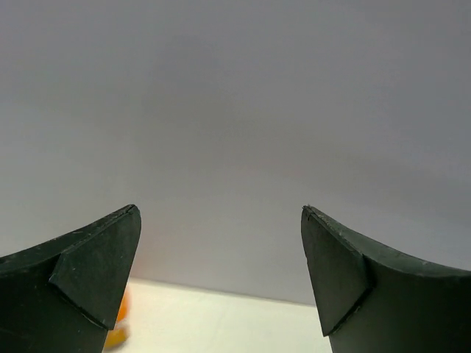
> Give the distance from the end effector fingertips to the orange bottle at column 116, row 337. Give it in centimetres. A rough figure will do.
It measures 38 cm.
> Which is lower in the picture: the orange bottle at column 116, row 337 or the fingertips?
In the picture, the orange bottle at column 116, row 337 appears lower than the fingertips.
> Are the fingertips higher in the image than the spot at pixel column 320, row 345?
Yes.
